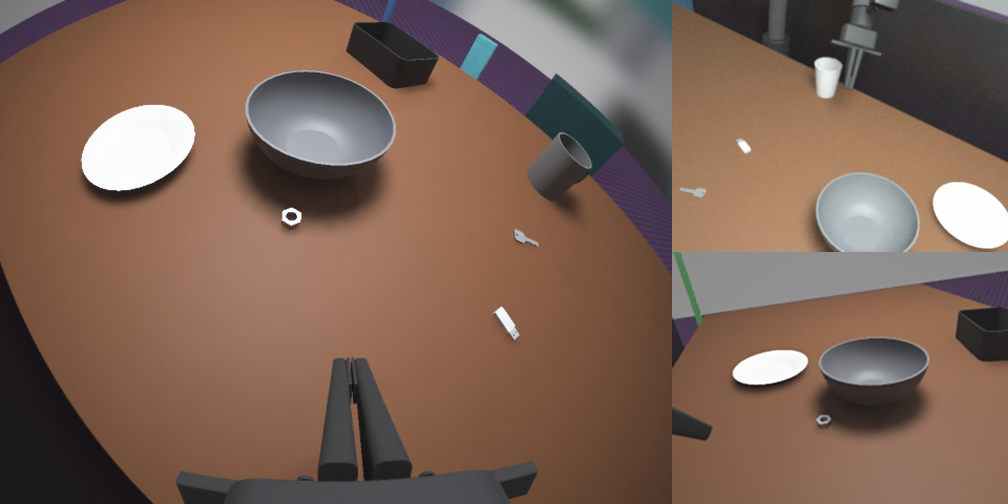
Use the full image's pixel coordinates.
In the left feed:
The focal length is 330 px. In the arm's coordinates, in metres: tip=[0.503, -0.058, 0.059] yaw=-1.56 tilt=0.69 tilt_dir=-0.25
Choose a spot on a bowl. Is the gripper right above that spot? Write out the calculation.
Bowl: pixel (319, 124)
Where the gripper would land, going straight down: (313, 387)
Error right in the image ≈ -0.003 m
Error up in the image ≈ 0.330 m
Image right, in the arm's axes = (cos(yaw), sin(yaw)) = (cos(-1.56), sin(-1.56)) = (0.011, -1.000)
Image up, in the arm's axes = (-sin(yaw), cos(yaw)) = (1.000, 0.011)
Move = error right · image right + error up · image up = -0.003 · (0.011, -1.000) + 0.330 · (1.000, 0.011) = (0.330, 0.007) m
New position = tip + move = (0.503, -0.058) + (0.330, 0.007) = (0.833, -0.051) m
Length of the move = √(0.330² + 0.007²) = 0.330 m
Lined up (within 0.02 m)? 0.330 ≥ 0.02, so no
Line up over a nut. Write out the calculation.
Nut: pixel (291, 214)
Where the gripper would land, going straight down: (313, 387)
Error right in the image ≈ -0.029 m
Error up in the image ≈ 0.176 m
Image right, in the arm's axes = (cos(yaw), sin(yaw)) = (cos(-1.56), sin(-1.56)) = (0.011, -1.000)
Image up, in the arm's axes = (-sin(yaw), cos(yaw)) = (1.000, 0.011)
Move = error right · image right + error up · image up = -0.029 · (0.011, -1.000) + 0.176 · (1.000, 0.011) = (0.176, 0.031) m
New position = tip + move = (0.503, -0.058) + (0.176, 0.031) = (0.679, -0.027) m
Length of the move = √(0.176² + 0.031²) = 0.179 m
Lined up before moving (within 0.02 m)? 0.179 ≥ 0.02, so no
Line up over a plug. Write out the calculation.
Plug: pixel (506, 324)
Where the gripper would land, going straight down: (313, 387)
Error right in the image ≈ 0.222 m
Error up in the image ≈ 0.064 m
Image right, in the arm's axes = (cos(yaw), sin(yaw)) = (cos(-1.56), sin(-1.56)) = (0.011, -1.000)
Image up, in the arm's axes = (-sin(yaw), cos(yaw)) = (1.000, 0.011)
Move = error right · image right + error up · image up = 0.222 · (0.011, -1.000) + 0.064 · (1.000, 0.011) = (0.066, -0.221) m
New position = tip + move = (0.503, -0.058) + (0.066, -0.221) = (0.569, -0.279) m
Length of the move = √(0.066² + (-0.221)²) = 0.231 m
Lined up before moving (within 0.02 m)? 0.231 ≥ 0.02, so no
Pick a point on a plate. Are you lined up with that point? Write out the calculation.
Plate: pixel (138, 147)
Where the gripper would land, going straight down: (313, 387)
Error right in the image ≈ -0.234 m
Error up in the image ≈ 0.256 m
Image right, in the arm's axes = (cos(yaw), sin(yaw)) = (cos(-1.56), sin(-1.56)) = (0.011, -1.000)
Image up, in the arm's axes = (-sin(yaw), cos(yaw)) = (1.000, 0.011)
Move = error right · image right + error up · image up = -0.234 · (0.011, -1.000) + 0.256 · (1.000, 0.011) = (0.253, 0.237) m
New position = tip + move = (0.503, -0.058) + (0.253, 0.237) = (0.756, 0.179) m
Length of the move = √(0.253² + 0.237²) = 0.347 m
Lined up (within 0.02 m)? 0.347 ≥ 0.02, so no
